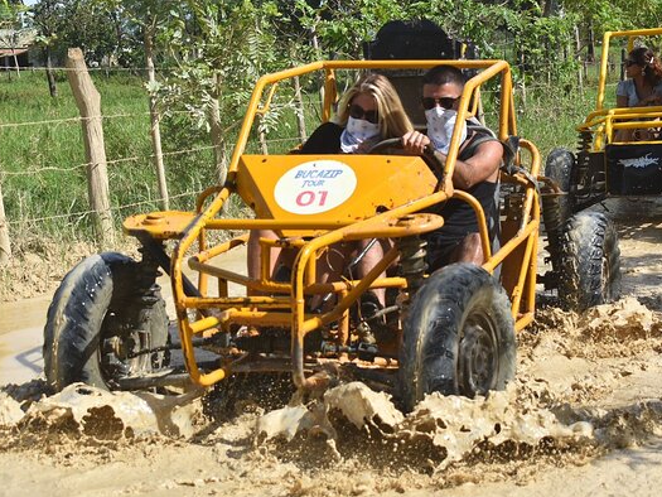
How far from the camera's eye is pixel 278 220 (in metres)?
4.94

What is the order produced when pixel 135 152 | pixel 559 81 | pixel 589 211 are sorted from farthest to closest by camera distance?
pixel 559 81 > pixel 135 152 > pixel 589 211

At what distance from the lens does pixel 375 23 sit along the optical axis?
13455 mm

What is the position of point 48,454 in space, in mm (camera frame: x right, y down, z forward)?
(-1108, 809, 4707)

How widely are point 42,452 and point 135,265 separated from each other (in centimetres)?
104

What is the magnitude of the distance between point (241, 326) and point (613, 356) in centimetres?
198

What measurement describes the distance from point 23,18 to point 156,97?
1.32 m

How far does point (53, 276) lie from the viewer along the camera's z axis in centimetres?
896

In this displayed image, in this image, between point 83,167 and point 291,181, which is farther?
point 83,167

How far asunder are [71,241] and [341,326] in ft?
16.0

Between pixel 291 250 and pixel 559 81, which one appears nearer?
pixel 291 250

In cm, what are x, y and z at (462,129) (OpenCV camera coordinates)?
(59, -53, 536)

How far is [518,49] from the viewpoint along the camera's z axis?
16040 millimetres

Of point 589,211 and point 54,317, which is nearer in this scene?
point 54,317

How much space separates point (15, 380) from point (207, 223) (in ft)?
6.33

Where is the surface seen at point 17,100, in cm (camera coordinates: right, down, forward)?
(-745, -351, 2836)

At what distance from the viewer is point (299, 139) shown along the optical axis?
1248 cm

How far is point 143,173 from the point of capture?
11.0 metres

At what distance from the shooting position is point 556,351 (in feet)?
20.4

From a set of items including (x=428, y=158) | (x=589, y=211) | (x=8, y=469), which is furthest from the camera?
(x=589, y=211)

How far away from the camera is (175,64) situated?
1096cm

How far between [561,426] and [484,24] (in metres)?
11.3

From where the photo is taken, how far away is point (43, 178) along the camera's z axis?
33.5ft
